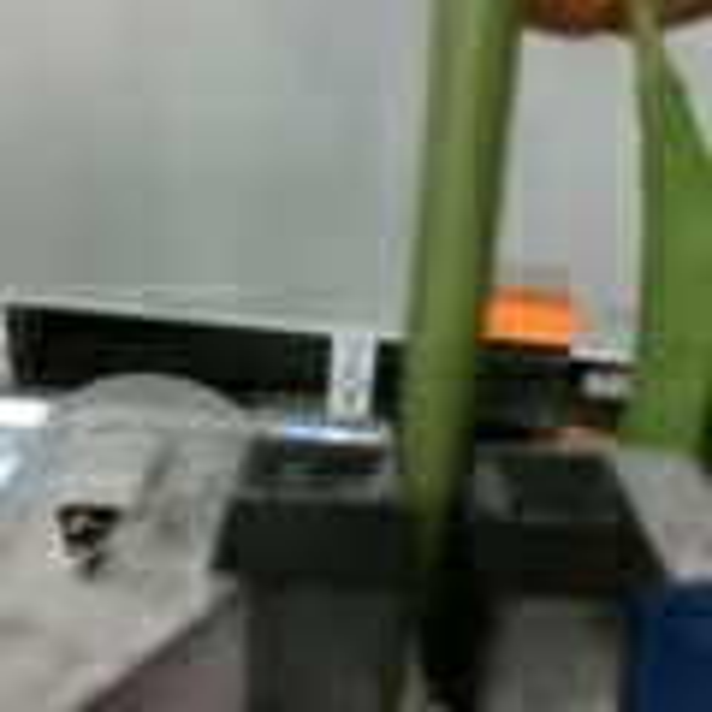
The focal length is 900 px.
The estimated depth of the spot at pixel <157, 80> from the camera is 31cm.
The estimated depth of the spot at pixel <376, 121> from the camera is 31cm.
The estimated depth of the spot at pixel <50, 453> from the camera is 44cm.
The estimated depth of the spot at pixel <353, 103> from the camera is 31cm.
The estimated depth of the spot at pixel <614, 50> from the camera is 30cm.
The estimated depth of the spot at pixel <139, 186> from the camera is 33cm.
